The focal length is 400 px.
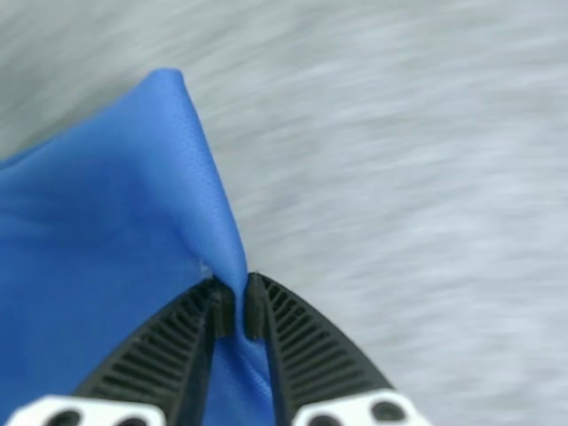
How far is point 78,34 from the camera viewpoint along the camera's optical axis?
6.63 inches

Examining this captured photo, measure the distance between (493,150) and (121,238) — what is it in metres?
0.135

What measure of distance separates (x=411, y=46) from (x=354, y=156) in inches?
1.65

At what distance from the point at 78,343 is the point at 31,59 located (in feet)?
0.390

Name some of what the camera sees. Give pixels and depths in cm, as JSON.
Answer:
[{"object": "blue shirt", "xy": [98, 267], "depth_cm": 15.1}]

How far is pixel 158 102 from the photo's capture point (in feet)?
0.431

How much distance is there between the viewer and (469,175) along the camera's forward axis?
14.3 cm

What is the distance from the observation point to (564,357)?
14.1 centimetres

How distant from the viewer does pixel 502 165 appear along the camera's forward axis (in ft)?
0.453

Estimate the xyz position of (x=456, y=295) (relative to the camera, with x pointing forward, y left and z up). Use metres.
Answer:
(0.144, -0.064, -0.031)

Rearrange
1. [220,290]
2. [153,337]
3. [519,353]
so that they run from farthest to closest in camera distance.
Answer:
1. [519,353]
2. [220,290]
3. [153,337]

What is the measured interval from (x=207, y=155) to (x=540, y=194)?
11.3cm

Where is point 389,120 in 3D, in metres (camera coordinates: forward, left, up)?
(0.143, -0.040, 0.032)

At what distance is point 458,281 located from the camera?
14.4cm

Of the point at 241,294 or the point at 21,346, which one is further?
the point at 21,346

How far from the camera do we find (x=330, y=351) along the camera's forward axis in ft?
0.307

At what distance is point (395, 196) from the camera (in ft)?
0.476

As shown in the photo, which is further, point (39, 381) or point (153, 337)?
point (39, 381)
